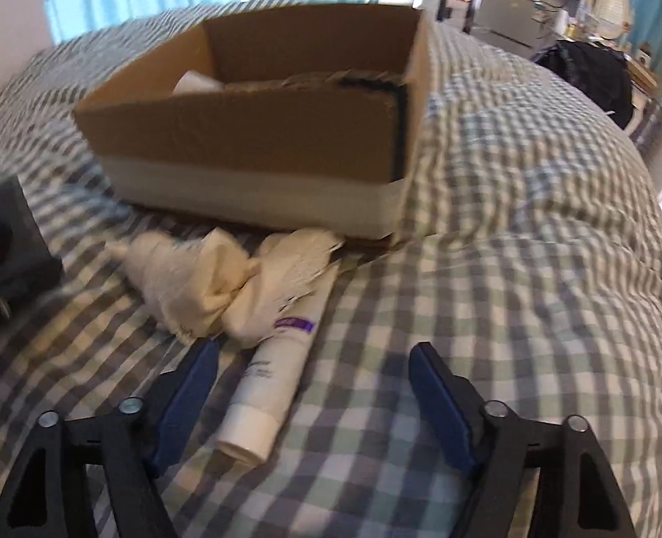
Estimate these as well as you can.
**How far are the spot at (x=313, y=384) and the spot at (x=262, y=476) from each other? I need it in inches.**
Straight line: 1.7 in.

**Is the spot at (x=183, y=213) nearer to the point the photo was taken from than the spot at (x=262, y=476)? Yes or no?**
No.

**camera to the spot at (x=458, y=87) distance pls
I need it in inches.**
12.4 in from the camera.

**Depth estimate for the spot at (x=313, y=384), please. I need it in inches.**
4.9 in or so.

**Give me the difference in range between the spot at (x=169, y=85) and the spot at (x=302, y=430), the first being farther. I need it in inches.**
The gap is 4.3 in.

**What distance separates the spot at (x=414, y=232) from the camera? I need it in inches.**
Its depth is about 7.9 in.

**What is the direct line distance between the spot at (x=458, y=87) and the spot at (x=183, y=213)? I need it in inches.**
approx 13.4 in

